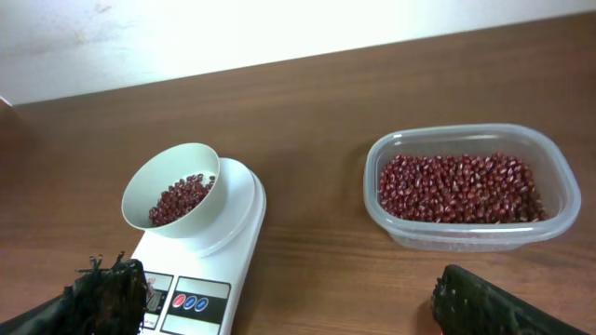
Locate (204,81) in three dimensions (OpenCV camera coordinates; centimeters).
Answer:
(-19.8, -18.7, 65.8)

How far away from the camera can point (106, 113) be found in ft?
2.249

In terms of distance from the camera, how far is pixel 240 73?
2.099 feet

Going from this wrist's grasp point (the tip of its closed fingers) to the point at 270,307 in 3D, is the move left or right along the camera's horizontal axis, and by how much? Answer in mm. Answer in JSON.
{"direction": "left", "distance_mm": 25}

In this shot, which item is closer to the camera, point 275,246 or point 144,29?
point 275,246

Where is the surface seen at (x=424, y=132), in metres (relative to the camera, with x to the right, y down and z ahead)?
(0.129, -0.035, 0.303)

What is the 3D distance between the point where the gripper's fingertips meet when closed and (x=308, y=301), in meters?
0.229

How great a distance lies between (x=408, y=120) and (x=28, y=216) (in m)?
0.640

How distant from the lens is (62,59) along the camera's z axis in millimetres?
721

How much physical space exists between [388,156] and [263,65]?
408 millimetres

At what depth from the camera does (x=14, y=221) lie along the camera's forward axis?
0.515 meters

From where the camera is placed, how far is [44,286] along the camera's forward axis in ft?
1.324

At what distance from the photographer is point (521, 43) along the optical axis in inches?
18.38

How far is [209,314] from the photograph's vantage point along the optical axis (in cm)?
30.0

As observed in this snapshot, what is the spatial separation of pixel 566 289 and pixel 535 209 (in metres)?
0.070

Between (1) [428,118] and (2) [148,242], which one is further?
(1) [428,118]

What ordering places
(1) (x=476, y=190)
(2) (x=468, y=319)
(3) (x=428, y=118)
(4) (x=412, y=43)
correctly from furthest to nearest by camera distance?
(4) (x=412, y=43) > (3) (x=428, y=118) > (1) (x=476, y=190) > (2) (x=468, y=319)

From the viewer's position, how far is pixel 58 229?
47.0 centimetres

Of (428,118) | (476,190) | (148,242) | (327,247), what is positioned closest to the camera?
(476,190)

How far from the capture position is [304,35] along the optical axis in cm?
58.1

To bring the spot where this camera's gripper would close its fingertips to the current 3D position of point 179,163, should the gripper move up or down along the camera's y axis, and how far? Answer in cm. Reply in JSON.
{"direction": "up", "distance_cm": 4.0}

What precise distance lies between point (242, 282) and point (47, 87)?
2.775 ft

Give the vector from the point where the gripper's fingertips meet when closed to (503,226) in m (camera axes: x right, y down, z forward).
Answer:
(0.157, 0.010, 0.131)

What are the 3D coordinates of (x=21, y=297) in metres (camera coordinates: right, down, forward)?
(-0.366, 0.174, 0.402)

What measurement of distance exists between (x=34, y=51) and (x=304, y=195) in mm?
782

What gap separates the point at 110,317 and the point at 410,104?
17.49 inches
